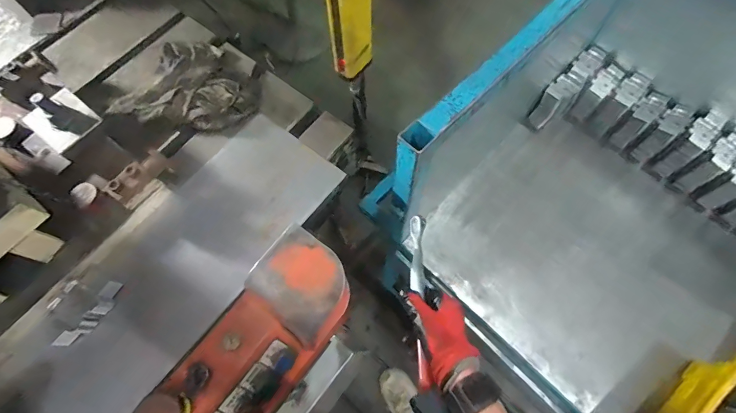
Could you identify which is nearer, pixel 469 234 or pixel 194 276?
pixel 194 276

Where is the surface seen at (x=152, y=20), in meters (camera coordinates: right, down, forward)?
(-0.420, -0.364, 0.755)

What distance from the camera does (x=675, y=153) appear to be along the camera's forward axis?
843mm

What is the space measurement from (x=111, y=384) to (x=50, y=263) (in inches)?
7.82

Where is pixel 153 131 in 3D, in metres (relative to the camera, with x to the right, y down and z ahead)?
(-0.361, -0.127, 0.650)

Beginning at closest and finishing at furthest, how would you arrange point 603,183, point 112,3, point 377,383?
1. point 112,3
2. point 603,183
3. point 377,383

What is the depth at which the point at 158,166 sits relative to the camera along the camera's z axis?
22.98 inches

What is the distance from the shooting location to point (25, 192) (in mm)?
499

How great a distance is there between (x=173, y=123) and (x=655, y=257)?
3.288 feet

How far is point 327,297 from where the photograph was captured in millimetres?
527

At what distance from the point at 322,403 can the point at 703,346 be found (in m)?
1.00

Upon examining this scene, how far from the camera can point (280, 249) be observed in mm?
552

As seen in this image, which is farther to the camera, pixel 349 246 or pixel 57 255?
pixel 349 246

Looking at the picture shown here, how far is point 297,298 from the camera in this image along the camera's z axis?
0.53 m

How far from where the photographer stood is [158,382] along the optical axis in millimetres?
519

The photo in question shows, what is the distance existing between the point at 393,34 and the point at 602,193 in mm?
1701

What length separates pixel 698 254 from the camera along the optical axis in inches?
32.80

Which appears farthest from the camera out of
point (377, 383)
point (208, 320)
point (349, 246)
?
point (349, 246)

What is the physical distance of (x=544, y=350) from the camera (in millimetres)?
783

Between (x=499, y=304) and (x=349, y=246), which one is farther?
(x=349, y=246)

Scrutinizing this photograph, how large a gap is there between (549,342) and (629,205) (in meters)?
0.37

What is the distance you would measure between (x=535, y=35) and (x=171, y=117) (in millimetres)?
594

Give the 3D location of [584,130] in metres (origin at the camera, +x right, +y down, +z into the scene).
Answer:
(0.526, -0.185, 0.941)
